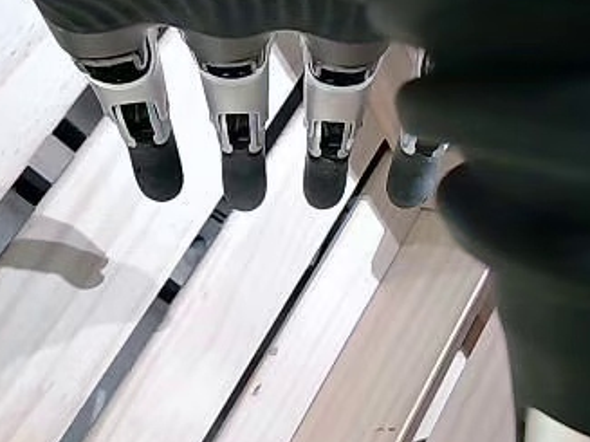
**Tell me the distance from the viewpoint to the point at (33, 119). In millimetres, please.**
207

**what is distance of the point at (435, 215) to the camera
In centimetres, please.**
39.7

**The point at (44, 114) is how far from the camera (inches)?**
8.3

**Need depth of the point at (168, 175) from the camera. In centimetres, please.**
16.4

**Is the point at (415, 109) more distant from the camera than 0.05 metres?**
Yep

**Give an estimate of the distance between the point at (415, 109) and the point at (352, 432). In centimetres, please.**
29.8

